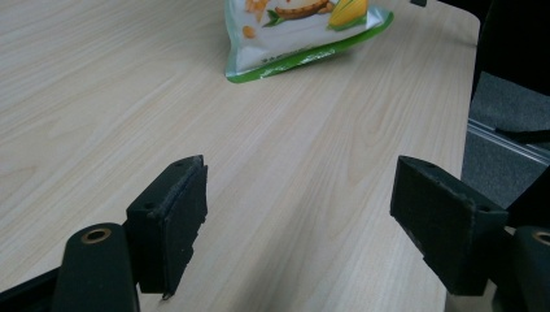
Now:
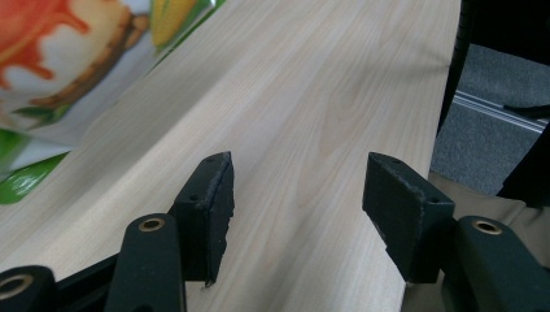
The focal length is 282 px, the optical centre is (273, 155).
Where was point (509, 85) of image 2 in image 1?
[501, 108]
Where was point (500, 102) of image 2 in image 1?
[491, 124]
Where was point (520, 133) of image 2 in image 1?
[510, 156]
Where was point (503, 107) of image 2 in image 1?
[495, 130]
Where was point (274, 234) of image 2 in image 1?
[304, 269]
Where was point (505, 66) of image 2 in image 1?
[497, 90]
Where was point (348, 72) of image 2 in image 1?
[372, 94]
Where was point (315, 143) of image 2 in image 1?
[343, 169]
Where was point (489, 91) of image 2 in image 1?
[482, 113]
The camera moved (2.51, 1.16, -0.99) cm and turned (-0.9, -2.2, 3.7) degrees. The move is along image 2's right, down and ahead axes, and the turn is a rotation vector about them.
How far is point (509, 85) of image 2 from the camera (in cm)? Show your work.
Same point in image 1: (501, 108)
Lens distortion: small
Corrected for the turn = (501, 108) rotated by (0.9, 2.2, -3.7) degrees = (516, 86)
Disparity in x = 516 - 509 = 7 px, too small to triangulate
Estimated depth: about 132.0 cm
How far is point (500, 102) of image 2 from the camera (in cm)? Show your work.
Same point in image 1: (491, 124)
Lens distortion: small
Corrected for the turn = (491, 124) rotated by (0.9, 2.2, -3.7) degrees = (507, 104)
Disparity in x = 507 - 500 = 7 px, too small to triangulate
Estimated depth: about 124.4 cm
